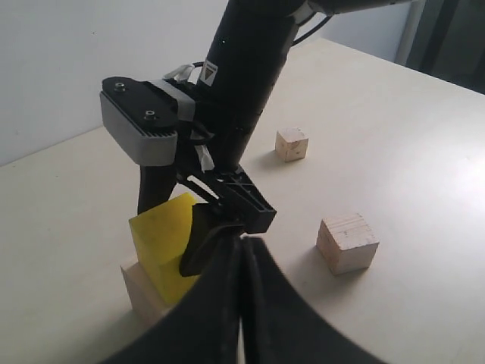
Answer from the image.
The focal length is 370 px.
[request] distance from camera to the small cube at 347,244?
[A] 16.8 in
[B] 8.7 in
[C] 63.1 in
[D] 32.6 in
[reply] [A] 16.8 in
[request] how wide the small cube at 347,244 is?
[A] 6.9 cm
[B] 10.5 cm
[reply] [A] 6.9 cm
